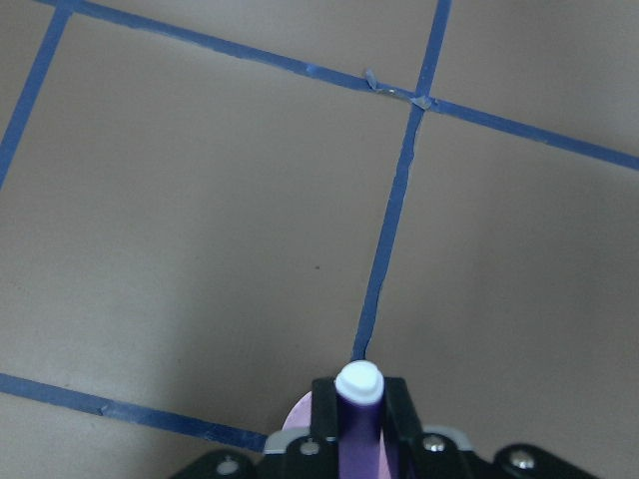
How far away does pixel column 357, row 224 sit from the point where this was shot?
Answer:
0.302 m
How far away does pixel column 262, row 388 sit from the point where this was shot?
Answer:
0.280 m
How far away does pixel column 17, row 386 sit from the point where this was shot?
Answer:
0.267 m
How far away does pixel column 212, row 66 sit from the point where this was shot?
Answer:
0.308 m
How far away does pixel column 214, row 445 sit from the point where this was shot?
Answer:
0.273 m
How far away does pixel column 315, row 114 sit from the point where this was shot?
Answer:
0.310 m
